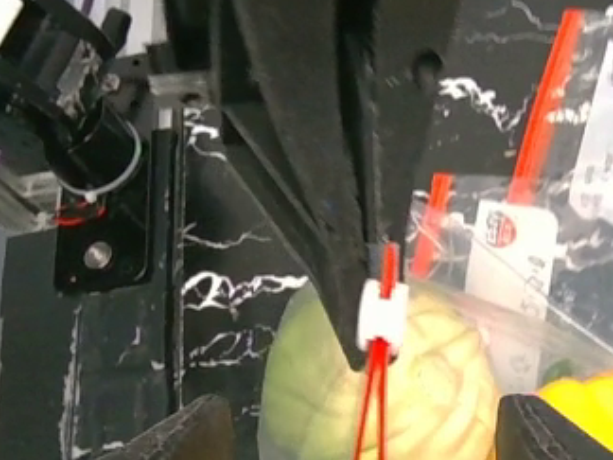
1. What is the depth value of the spot at (252, 120)?
0.204 m
2. is the spot at (502, 231) more distant from the lens than the spot at (458, 356)
(Y/N)
Y
3. Is the spot at (557, 29) at a shallower depth than the spot at (235, 91)? (Y/N)
N
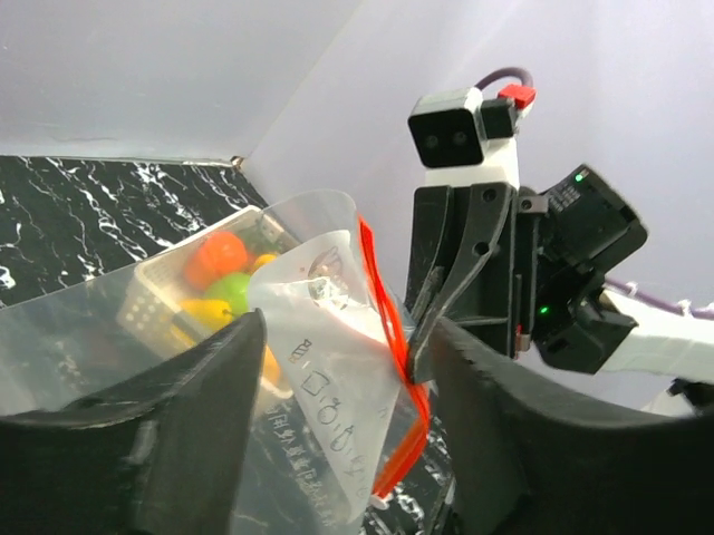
4. What is the depth value of the spot at (171, 51)?
0.638 m
5. is the spot at (351, 165) more distant from the lens than the spot at (678, 86)
(Y/N)
Y
6. Is the spot at (602, 44) at a shallower depth than the spot at (479, 255)? (Y/N)
N
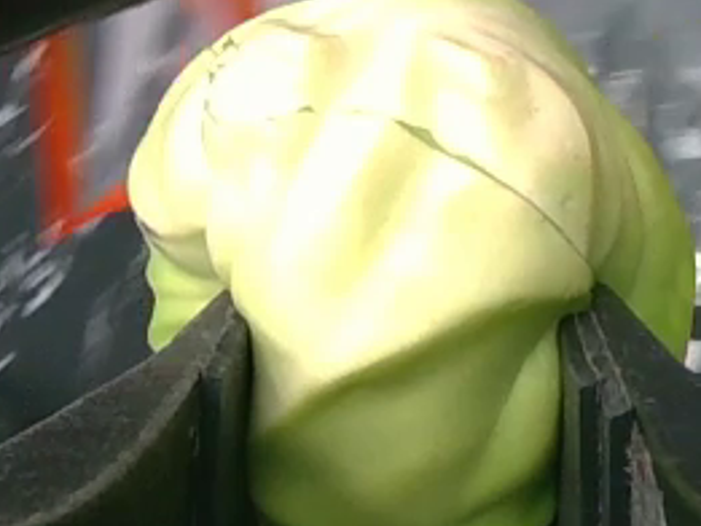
7. What is the depth value of the spot at (608, 127)?
0.137 m
8. is the spot at (208, 479) more distant from the lens than the spot at (122, 234)
(Y/N)
N
9. Is the spot at (377, 97) at a shallower depth than the spot at (6, 288)? (Y/N)
Y
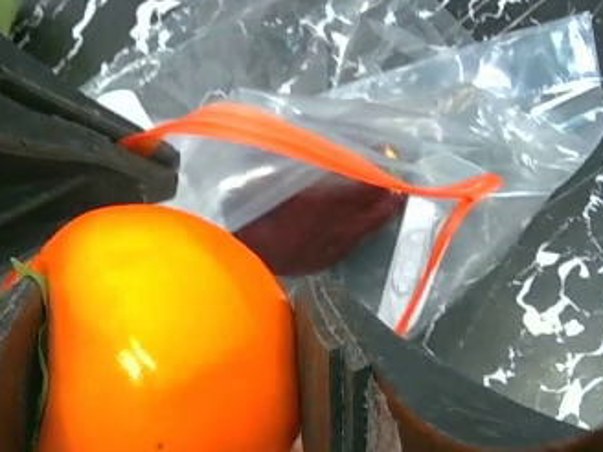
10. What is the depth value of the spot at (216, 10)?
0.466 m
11. is the spot at (570, 313) more distant from the lens than the spot at (118, 441)
(Y/N)
Y
12. Is the spot at (519, 54) at a shallower depth than the spot at (102, 419)? (Y/N)
N
